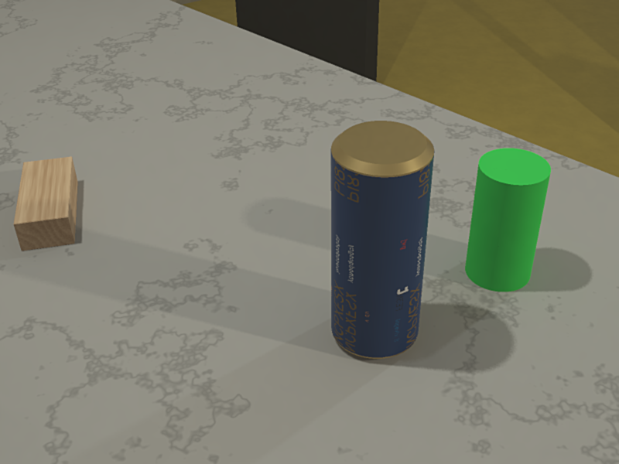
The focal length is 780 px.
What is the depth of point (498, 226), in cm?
47.8
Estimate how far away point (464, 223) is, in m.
0.569
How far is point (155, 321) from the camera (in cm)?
49.0
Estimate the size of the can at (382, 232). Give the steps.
True size ≈ 13.8 cm
Edge pixels: (382, 121), (382, 358)
Apparent size = 358 − 121 = 237 px
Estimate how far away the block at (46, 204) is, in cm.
54.2
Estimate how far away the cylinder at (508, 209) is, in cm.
50.5
